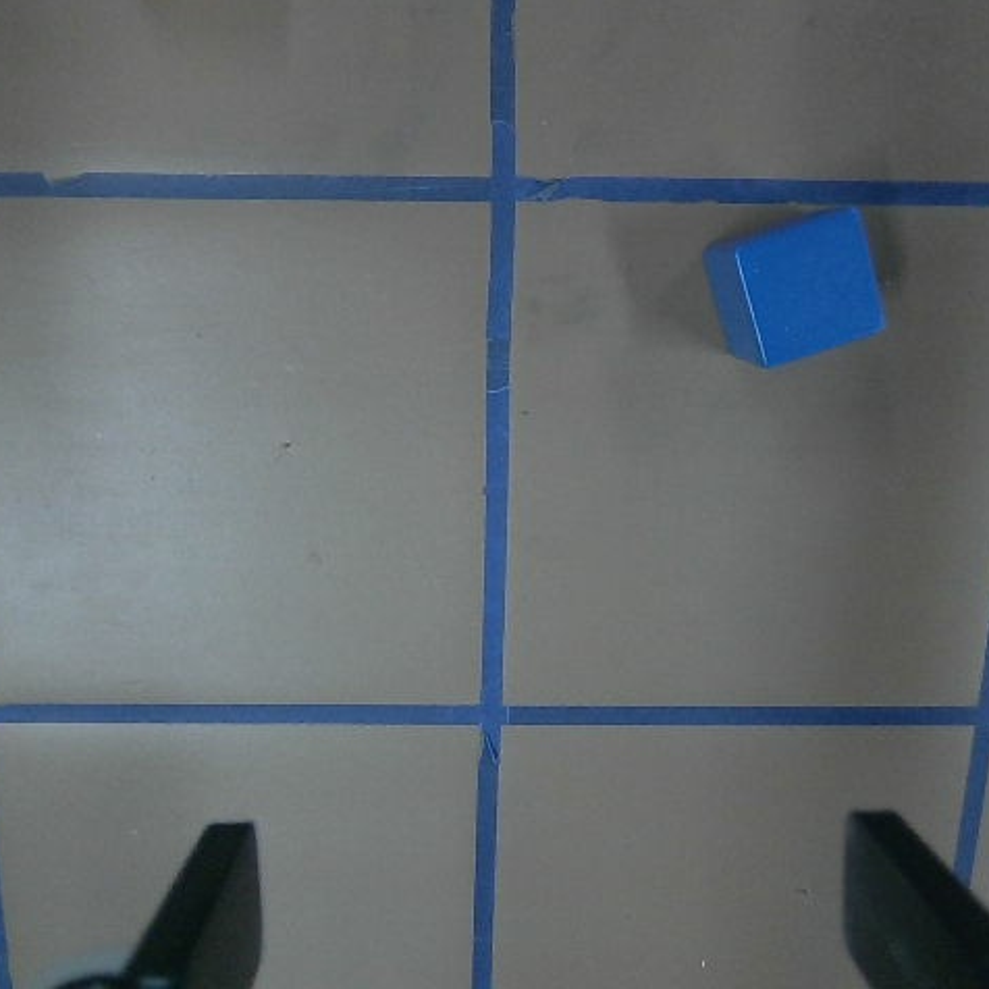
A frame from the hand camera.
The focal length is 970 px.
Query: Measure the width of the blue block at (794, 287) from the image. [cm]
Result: 6.0cm.
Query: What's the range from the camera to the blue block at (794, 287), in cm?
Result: 36.6cm.
